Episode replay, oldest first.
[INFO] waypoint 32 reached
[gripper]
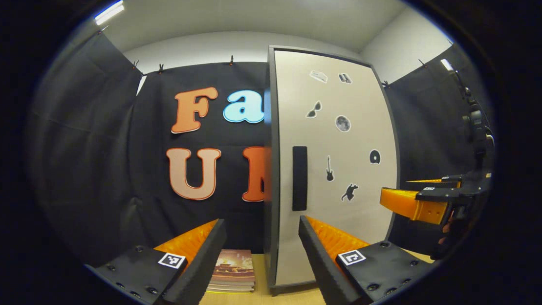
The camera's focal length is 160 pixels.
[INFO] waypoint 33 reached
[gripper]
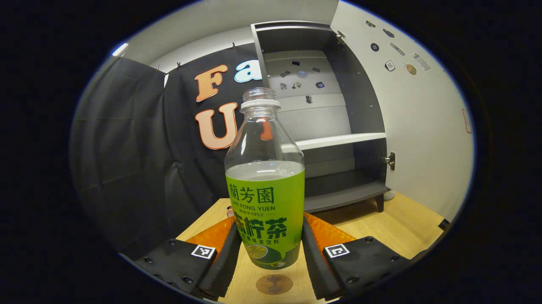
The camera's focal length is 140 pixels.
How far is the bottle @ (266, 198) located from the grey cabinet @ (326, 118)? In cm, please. 62.8 cm
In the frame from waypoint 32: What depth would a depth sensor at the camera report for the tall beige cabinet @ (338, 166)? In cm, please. 34.1 cm
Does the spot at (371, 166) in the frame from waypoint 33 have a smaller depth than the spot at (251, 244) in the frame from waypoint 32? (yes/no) yes
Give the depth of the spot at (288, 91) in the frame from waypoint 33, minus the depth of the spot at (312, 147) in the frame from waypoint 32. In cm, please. 27.2 cm
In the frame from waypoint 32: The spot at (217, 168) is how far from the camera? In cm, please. 75.0 cm
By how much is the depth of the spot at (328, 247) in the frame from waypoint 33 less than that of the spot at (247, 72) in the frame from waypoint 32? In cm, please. 84.5 cm
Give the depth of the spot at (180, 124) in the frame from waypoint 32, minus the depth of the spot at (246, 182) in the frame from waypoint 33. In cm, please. 67.8 cm
